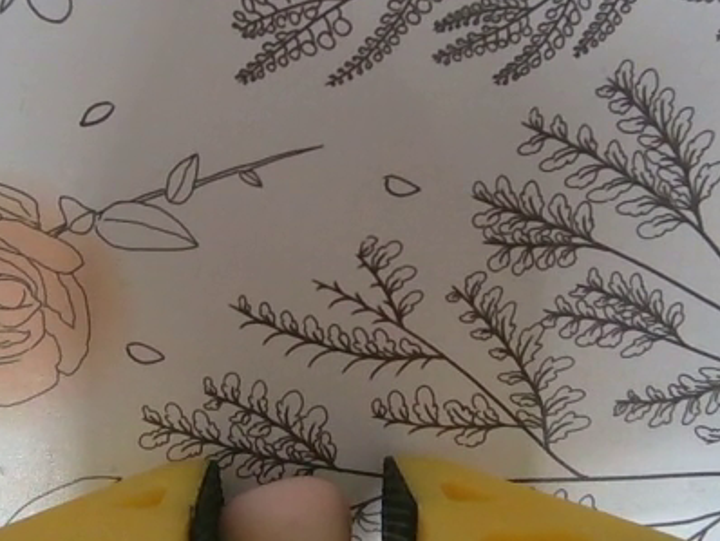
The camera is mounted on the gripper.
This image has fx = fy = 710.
Operator: What's the depth to the pink earbud at pixel column 283, row 520?
A. 5.5 centimetres
B. 3.3 centimetres
C. 2.0 centimetres
D. 9.2 centimetres
Robot: D. 9.2 centimetres
Operator: Distance of the surface at column 167, row 100 relative to the pink earbud at pixel column 283, row 520?
A. 2.8 centimetres
B. 10.6 centimetres
C. 5.4 centimetres
Robot: C. 5.4 centimetres
Operator: What's the range from the camera to the surface at column 167, row 100?
A. 7.8 centimetres
B. 4.0 centimetres
Robot: A. 7.8 centimetres
